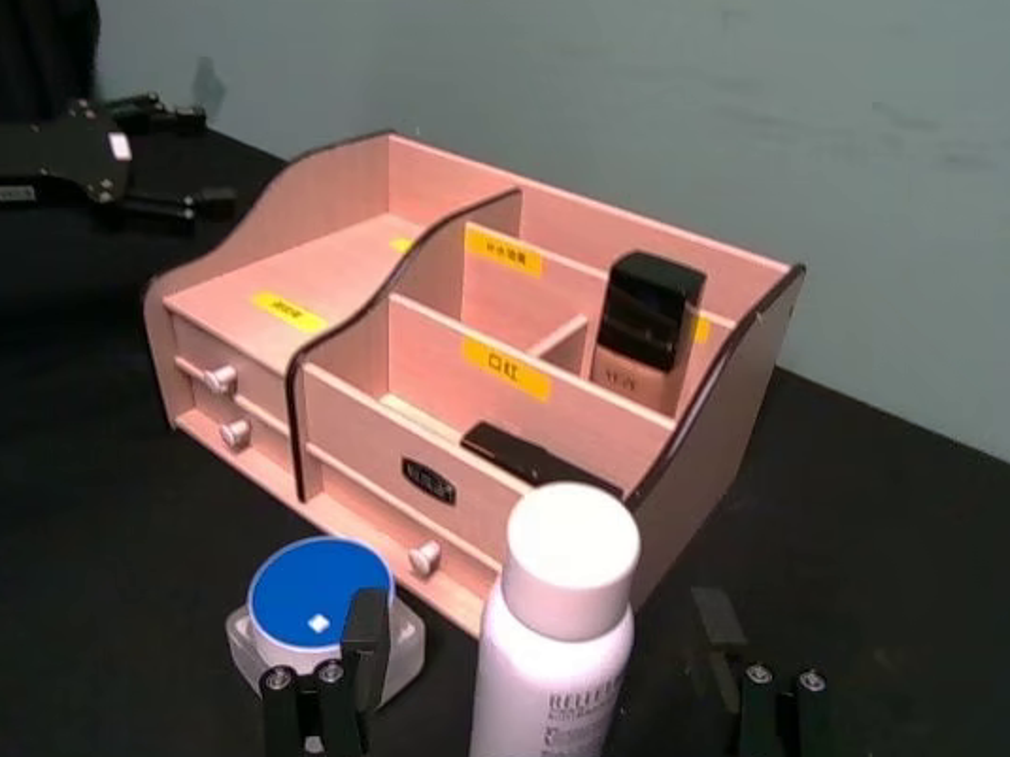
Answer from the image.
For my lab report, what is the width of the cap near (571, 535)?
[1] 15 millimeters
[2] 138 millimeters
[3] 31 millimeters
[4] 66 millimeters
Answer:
[3] 31 millimeters
